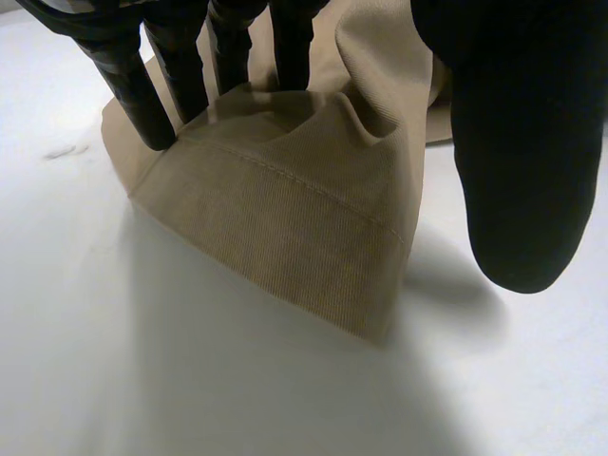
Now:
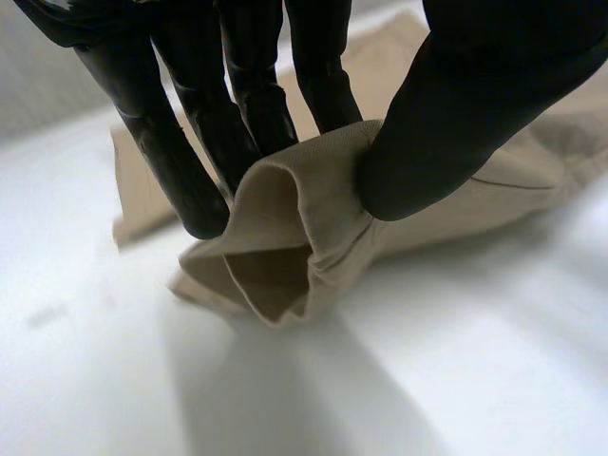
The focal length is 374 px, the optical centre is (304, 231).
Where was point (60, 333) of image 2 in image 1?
[74, 171]
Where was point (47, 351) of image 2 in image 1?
[53, 187]
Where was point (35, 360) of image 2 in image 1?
[38, 193]
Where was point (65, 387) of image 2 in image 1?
[61, 231]
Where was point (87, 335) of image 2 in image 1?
[104, 181]
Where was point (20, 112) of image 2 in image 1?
out of view
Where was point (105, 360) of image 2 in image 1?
[118, 214]
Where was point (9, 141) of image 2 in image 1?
out of view
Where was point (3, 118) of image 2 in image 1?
out of view
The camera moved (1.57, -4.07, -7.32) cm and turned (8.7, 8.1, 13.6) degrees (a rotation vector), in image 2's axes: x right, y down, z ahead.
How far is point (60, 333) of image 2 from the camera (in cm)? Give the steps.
Same point in image 1: (74, 171)
Lens distortion: small
Without the rotation = (74, 171) rotated by (-8.7, -8.1, -13.6) degrees = (-7, 293)
Disparity in x = -7 - 60 = -67 px
Pixels from centre = -7 - 304 = -311 px
Depth = (focal length * move right - pixels from centre * move ahead) / disparity = (374 * 1.57 - (-311) * (-7.32)) / (-67) = (587.18 - 2276.52) / (-67) = -1689.34 / (-67) = 25.2 cm
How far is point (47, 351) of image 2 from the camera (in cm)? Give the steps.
Same point in image 1: (53, 187)
Lens distortion: small
Without the rotation = (53, 187) rotated by (-8.7, -8.1, -13.6) degrees = (-31, 316)
Disparity in x = -31 - 47 = -78 px
Pixels from centre = -31 - 304 = -335 px
Depth = (focal length * move right - pixels from centre * move ahead) / disparity = (374 * 1.57 - (-335) * (-7.32)) / (-78) = (587.18 - 2452.2) / (-78) = -1865.02 / (-78) = 23.9 cm
